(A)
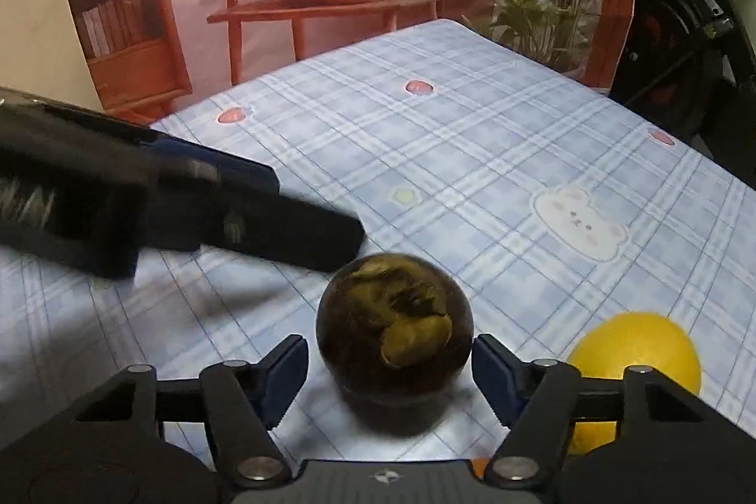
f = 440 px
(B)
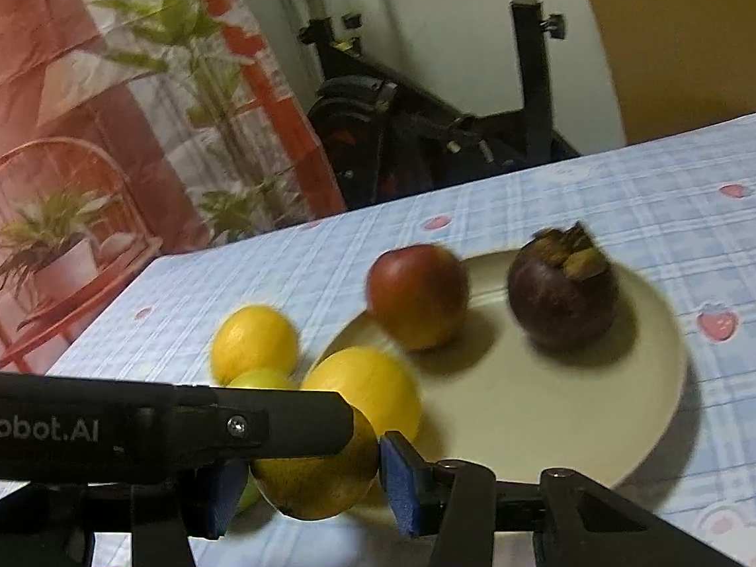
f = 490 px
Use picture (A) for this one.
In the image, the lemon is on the right.
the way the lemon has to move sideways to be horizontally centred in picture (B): right.
